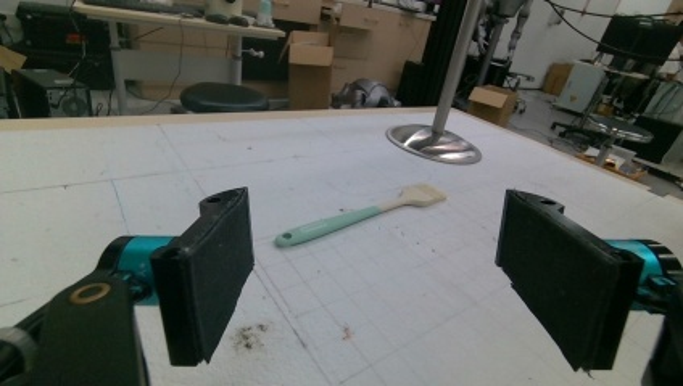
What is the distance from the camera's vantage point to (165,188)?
30.3 cm

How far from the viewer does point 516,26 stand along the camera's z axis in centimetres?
310.9

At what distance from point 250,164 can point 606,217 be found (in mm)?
417

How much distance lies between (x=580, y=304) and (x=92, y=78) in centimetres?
234.7

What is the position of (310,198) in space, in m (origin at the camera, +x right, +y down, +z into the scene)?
(-0.028, 0.007, 0.330)

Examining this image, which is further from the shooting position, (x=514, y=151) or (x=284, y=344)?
(x=514, y=151)

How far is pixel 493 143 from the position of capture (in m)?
0.596

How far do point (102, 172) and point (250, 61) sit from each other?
2.203m

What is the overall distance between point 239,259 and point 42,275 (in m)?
0.188

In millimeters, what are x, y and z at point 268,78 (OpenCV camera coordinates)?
(-499, -788, 2422)

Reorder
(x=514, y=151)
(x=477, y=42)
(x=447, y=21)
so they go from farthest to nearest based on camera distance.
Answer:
1. (x=477, y=42)
2. (x=447, y=21)
3. (x=514, y=151)

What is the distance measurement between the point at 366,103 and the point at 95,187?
2298 millimetres

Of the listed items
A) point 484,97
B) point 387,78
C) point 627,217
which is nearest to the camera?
point 627,217

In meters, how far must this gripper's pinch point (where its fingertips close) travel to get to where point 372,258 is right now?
0.163

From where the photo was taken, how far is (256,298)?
21.4 cm

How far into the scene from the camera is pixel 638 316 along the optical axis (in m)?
0.261

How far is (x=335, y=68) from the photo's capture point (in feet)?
8.786

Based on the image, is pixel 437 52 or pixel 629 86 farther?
pixel 629 86

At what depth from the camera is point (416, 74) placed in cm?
277.7

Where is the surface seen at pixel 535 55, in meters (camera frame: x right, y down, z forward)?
(2.067, -1.437, 3.659)

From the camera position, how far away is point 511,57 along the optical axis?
337.4 cm

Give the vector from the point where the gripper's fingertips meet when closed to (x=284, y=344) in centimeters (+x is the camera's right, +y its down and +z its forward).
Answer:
(-4.1, 7.7, 7.7)

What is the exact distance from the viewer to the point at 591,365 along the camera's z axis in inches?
2.64

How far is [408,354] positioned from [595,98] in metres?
3.862

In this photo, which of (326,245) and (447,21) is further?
(447,21)

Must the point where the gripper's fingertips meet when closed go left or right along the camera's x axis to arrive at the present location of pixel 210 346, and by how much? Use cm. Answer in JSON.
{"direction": "left", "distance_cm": 3.7}

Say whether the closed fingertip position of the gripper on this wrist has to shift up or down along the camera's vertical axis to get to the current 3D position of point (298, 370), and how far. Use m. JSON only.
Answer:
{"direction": "down", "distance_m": 0.086}
